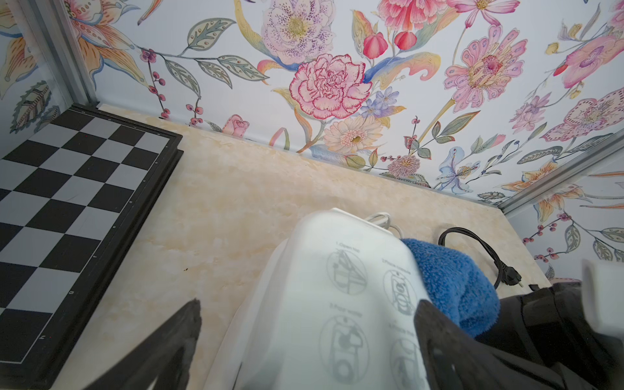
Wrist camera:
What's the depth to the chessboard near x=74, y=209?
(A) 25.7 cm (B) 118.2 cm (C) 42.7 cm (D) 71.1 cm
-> A
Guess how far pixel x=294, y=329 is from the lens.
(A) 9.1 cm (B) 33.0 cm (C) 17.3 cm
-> A
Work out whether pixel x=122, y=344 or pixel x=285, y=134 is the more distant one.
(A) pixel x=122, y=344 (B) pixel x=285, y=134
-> B
